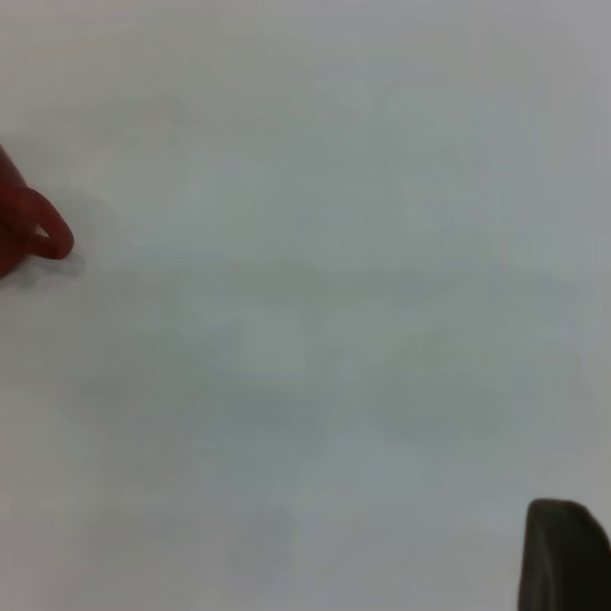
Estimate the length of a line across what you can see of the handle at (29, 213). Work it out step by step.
Real span ≈ 6.1 cm
Edges: (8, 185), (62, 258)
Apparent span = √((62 - 8)² + (258 - 185)²) = 91 px
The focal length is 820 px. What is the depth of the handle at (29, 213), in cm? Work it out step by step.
Distance = focal length × real span / apparent span = 820 × 6.1 / 91 = 55.0 cm
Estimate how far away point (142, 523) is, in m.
0.48
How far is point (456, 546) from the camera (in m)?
0.48
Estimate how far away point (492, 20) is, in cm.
69.0
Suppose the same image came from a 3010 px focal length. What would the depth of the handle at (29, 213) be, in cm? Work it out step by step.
Distance = focal length × real span / apparent span = 3010 × 6.1 / 91 = 201.8 cm
